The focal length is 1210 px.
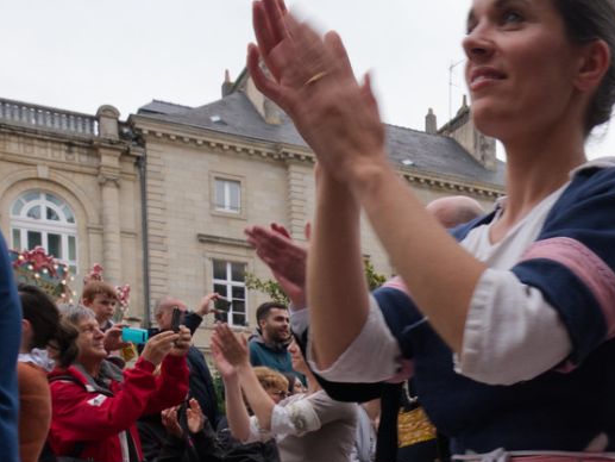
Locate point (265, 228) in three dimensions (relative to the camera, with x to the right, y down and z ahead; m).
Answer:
(-0.07, -0.01, 2.31)

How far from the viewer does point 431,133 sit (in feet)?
133

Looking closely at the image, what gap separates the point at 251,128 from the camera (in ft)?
116

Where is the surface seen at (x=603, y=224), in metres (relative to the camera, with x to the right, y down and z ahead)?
(0.41, -0.01, 1.64)

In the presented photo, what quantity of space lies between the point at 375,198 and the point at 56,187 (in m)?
31.1

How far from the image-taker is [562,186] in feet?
6.34

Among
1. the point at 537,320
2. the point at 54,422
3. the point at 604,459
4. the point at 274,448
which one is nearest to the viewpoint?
the point at 537,320

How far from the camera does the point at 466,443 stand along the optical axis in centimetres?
188

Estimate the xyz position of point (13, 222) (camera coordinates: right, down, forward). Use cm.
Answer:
(-672, -23, 3154)

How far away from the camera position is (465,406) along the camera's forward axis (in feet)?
5.99

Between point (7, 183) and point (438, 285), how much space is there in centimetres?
3079

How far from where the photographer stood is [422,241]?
1586mm

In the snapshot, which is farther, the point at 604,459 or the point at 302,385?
the point at 302,385

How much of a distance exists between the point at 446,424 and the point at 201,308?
4827 mm

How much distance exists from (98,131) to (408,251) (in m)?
31.9

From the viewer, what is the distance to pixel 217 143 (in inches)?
1316

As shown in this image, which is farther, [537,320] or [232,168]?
[232,168]

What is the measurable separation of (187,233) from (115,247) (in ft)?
5.75

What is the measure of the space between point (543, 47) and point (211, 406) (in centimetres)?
684

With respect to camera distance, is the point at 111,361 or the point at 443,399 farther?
the point at 111,361

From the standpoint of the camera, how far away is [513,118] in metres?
1.87

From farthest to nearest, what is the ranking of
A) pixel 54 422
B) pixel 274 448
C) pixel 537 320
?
pixel 274 448, pixel 54 422, pixel 537 320

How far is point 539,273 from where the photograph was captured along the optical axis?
1.54 metres
